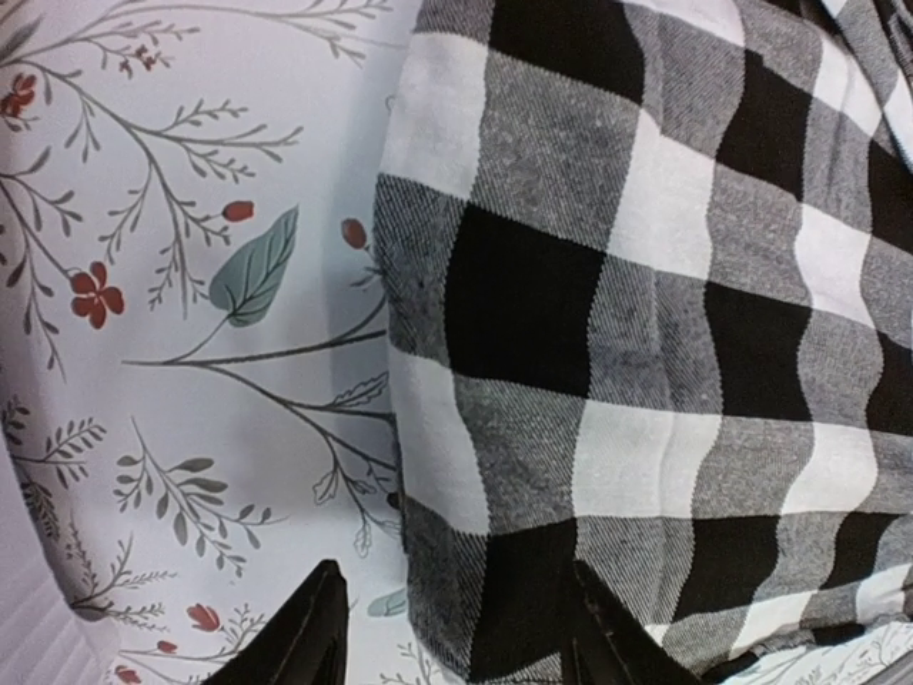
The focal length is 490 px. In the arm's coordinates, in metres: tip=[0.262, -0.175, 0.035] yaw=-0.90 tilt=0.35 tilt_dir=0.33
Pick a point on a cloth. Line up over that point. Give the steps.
Cloth: at (645, 210)
Spot straight below the gripper: (452, 578)
Offset right in the image ≈ 0.054 m
Offset up in the image ≈ 0.081 m
Image right, in the arm's axes = (cos(yaw), sin(yaw)) = (cos(-0.90), sin(-0.90)) = (0.622, -0.783)
Image up, in the arm's axes = (-sin(yaw), cos(yaw)) = (0.783, 0.622)
Move = offset right * image right + offset up * image up = 0.054 * (0.622, -0.783) + 0.081 * (0.783, 0.622) = (0.097, 0.008) m
New position = tip + move = (0.262, -0.175) + (0.097, 0.008) = (0.359, -0.167) m
Length of the move = sqrt(0.097^2 + 0.008^2) = 0.097 m
Lined up already (within 0.02 m)? 0.097 >= 0.02, so no
